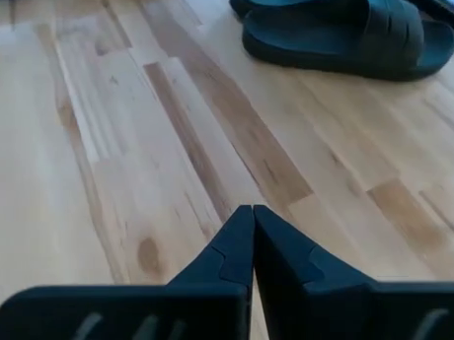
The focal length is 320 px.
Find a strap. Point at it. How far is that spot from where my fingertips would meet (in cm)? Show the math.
Where the fingertips would meet: at (257, 218), depth ≈ 10.9 cm
Strap: at (391, 42), depth ≈ 34.5 cm
Forward = object depth - fingertip depth = 34.5 - 10.9 = 23.6 cm
Right of the fingertips ≈ 16.8 cm
Down from the fingertips ≈ -15.1 cm
Straight-line distance = sqrt(forward^2 + right^2 + down^2) = sqrt(23.6^2 + 16.8^2 + (-15.1)^2) = 32.7 cm
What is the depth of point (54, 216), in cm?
26.8
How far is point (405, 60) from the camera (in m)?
0.351
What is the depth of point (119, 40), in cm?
40.5
